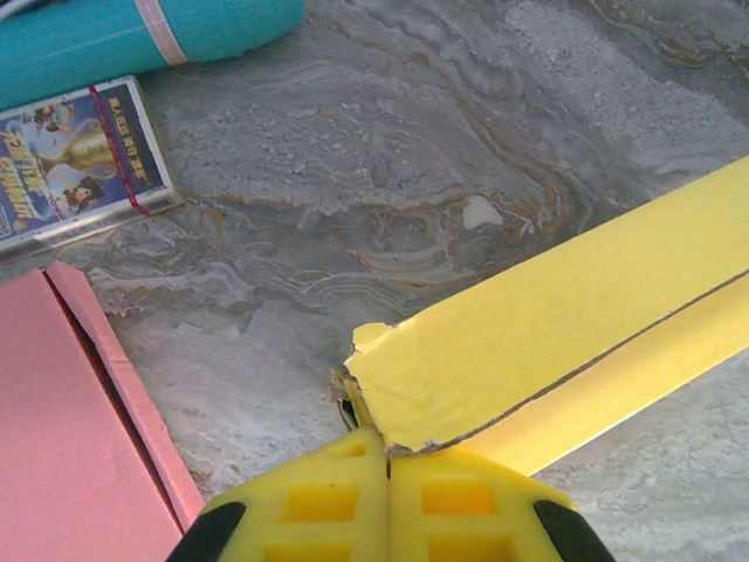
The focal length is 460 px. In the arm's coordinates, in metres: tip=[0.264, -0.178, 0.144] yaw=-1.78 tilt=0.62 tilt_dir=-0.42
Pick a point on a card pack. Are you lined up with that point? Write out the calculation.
Card pack: pixel (71, 158)
Going straight down, the gripper lands at: (346, 395)
Offset right in the picture ≈ -0.125 m
Offset up in the picture ≈ 0.106 m
Picture right, in the arm's axes = (cos(yaw), sin(yaw)) = (cos(-1.78), sin(-1.78)) = (-0.208, -0.978)
Picture up, in the arm's axes = (-sin(yaw), cos(yaw)) = (0.978, -0.208)
Move = offset right × picture right + offset up × picture up = -0.125 × (-0.208, -0.978) + 0.106 × (0.978, -0.208) = (0.130, 0.100) m
New position = tip + move = (0.264, -0.178) + (0.130, 0.100) = (0.394, -0.078) m
Length of the move = √(0.130² + 0.100²) = 0.164 m
Lined up (within 0.02 m)? 0.164 ≥ 0.02, so no
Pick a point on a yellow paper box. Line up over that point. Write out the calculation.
Yellow paper box: pixel (550, 340)
Going straight down, the gripper lands at: (346, 395)
Offset right in the picture ≈ 0.033 m
Offset up in the picture ≈ 0.023 m
Picture right, in the arm's axes = (cos(yaw), sin(yaw)) = (cos(-1.78), sin(-1.78)) = (-0.208, -0.978)
Picture up, in the arm's axes = (-sin(yaw), cos(yaw)) = (0.978, -0.208)
Move = offset right × picture right + offset up × picture up = 0.033 × (-0.208, -0.978) + 0.023 × (0.978, -0.208) = (0.016, -0.037) m
New position = tip + move = (0.264, -0.178) + (0.016, -0.037) = (0.280, -0.215) m
Length of the move = √(0.016² + (-0.037)²) = 0.040 m
Lined up before the move (within 0.02 m)? 0.040 ≥ 0.02, so no
